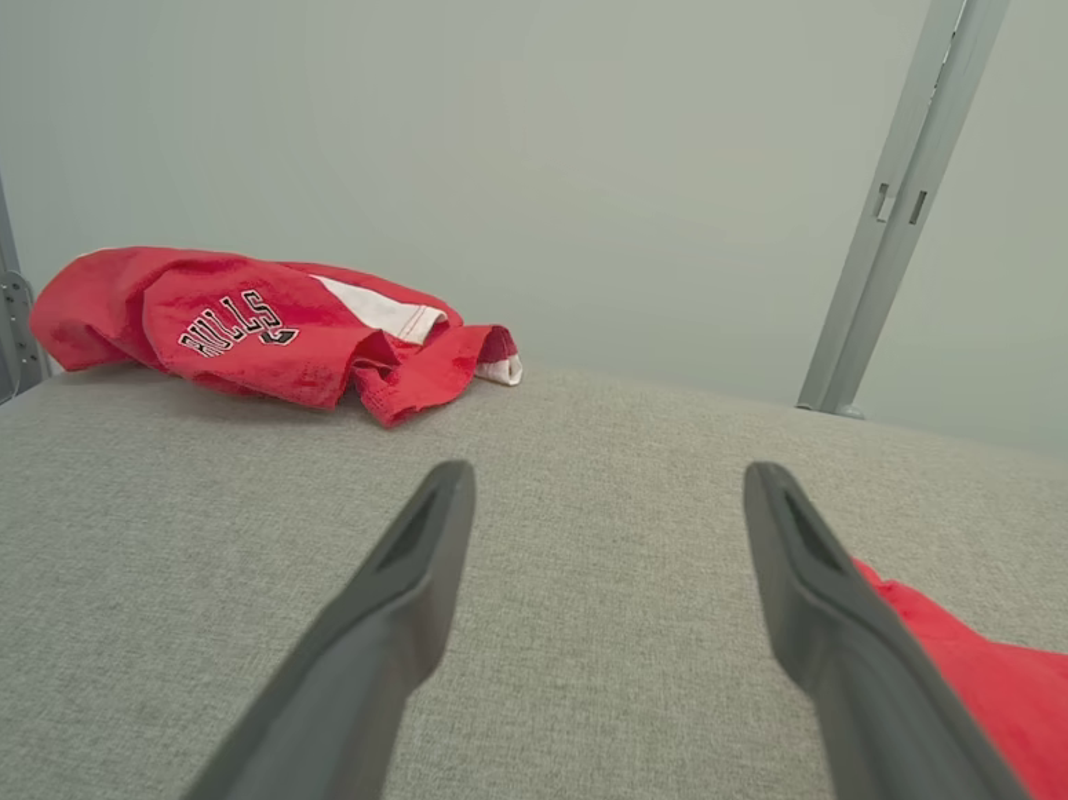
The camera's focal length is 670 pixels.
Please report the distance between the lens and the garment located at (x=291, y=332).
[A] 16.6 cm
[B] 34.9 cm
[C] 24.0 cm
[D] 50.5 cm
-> B
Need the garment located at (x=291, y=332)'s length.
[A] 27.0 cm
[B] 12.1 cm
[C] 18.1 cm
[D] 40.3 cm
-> A
